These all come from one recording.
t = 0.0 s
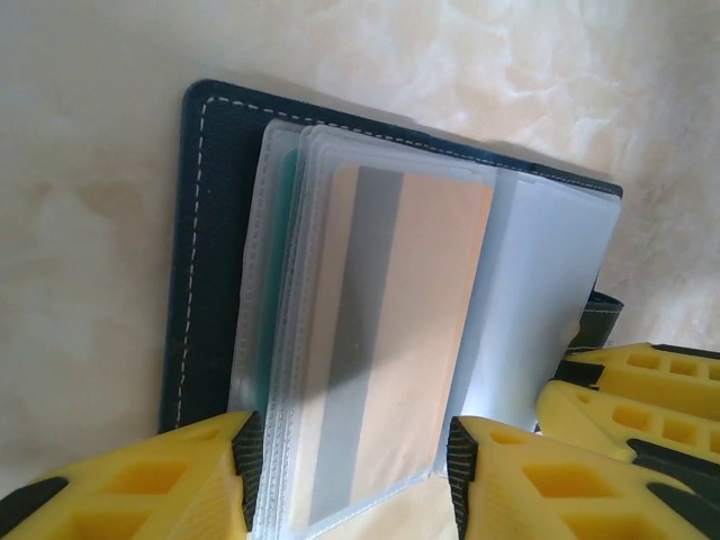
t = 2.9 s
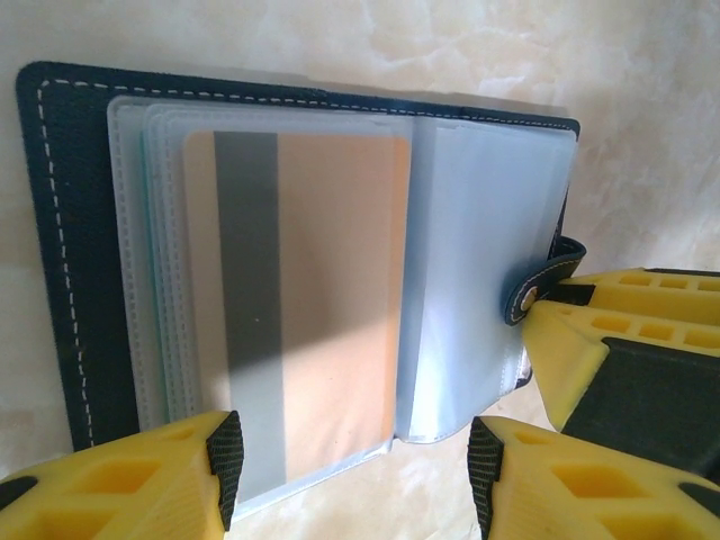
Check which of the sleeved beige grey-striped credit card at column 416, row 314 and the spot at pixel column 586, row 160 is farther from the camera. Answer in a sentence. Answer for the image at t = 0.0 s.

I'd go with the spot at pixel column 586, row 160.

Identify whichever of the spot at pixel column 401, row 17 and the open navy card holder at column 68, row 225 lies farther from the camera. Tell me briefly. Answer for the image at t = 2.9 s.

Probably the spot at pixel column 401, row 17.

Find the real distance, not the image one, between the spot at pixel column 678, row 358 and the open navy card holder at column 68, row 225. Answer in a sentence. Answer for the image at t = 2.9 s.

It's about 14.0 centimeters.

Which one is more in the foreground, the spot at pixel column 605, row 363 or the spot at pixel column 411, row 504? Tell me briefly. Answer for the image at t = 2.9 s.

The spot at pixel column 605, row 363.

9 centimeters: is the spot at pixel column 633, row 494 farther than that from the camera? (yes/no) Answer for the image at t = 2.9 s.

no

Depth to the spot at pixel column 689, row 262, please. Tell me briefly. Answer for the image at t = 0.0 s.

Around 23.5 centimeters.

